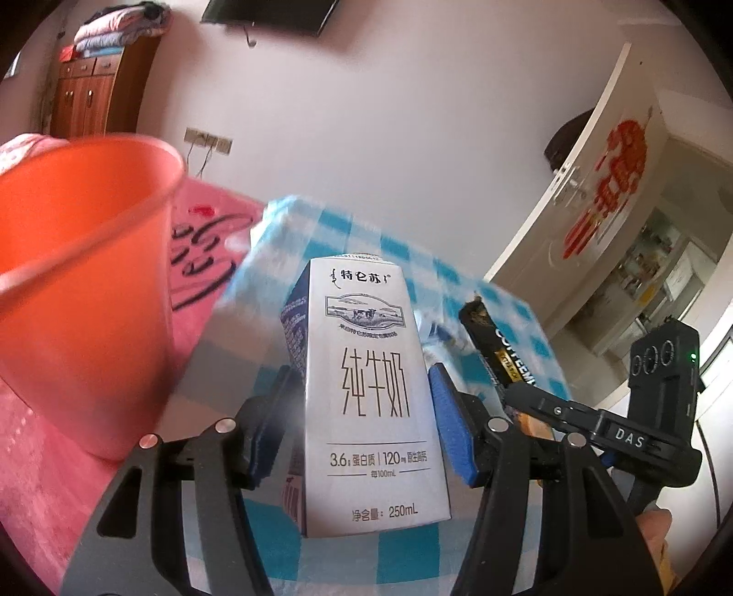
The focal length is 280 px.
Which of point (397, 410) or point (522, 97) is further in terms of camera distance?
point (522, 97)

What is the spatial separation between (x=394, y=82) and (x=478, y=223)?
0.908 m

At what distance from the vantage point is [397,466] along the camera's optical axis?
85mm

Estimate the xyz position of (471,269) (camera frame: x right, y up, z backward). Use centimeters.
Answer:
(69.1, 19.2, -169.2)

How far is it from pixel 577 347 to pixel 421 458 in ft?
12.298

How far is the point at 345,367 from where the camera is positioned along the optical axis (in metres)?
0.105

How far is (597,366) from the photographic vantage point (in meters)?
2.775

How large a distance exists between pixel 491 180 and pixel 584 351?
302.0 centimetres

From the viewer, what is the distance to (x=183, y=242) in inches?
16.54

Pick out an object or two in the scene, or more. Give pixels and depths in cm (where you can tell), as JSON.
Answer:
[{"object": "milk carton", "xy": [367, 390], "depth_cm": 10.1}, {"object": "pink bedspread", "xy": [41, 477]}, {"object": "checked tablecloth", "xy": [518, 321], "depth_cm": 52.6}]

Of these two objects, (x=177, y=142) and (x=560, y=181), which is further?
(x=177, y=142)

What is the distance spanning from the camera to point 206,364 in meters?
0.198

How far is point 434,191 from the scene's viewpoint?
4.631ft

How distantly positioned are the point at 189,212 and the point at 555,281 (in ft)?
5.612

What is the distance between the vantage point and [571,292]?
149.9 cm

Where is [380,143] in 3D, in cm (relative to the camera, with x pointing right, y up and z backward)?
(9.4, 79.2, -127.2)

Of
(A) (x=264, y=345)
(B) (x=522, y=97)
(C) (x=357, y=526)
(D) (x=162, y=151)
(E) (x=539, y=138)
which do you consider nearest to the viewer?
(C) (x=357, y=526)

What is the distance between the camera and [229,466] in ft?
0.201
